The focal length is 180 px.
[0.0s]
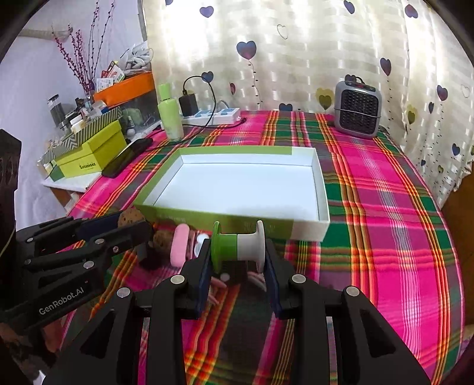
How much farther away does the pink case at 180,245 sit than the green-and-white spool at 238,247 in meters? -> 0.079 m behind.
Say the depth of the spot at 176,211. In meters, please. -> The depth is 0.199 m.
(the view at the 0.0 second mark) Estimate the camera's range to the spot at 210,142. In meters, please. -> 0.384 m from the camera.
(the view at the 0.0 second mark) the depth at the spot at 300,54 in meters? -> Roughly 0.393 m.
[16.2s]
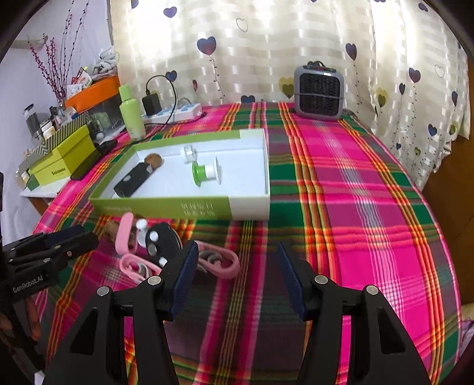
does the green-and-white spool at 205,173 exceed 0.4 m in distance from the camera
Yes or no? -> no
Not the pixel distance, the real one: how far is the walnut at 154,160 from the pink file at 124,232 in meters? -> Roughly 0.142 m in a straight line.
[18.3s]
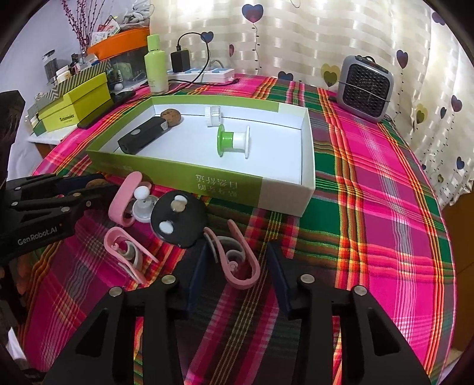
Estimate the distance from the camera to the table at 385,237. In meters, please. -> The camera is 0.124 m from the table at 385,237.
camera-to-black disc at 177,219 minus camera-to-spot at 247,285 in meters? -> Roughly 0.022 m.
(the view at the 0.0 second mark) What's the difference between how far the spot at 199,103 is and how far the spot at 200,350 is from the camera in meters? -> Just about 0.484 m.
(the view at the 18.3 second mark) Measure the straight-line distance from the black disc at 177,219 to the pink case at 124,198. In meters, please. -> Estimated: 0.053 m.
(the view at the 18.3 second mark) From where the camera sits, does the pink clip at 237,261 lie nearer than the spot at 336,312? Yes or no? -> no
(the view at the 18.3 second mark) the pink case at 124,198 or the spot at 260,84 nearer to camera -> It looks like the pink case at 124,198 is nearer.
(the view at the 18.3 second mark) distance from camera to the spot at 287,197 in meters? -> Roughly 0.126 m from the viewpoint.
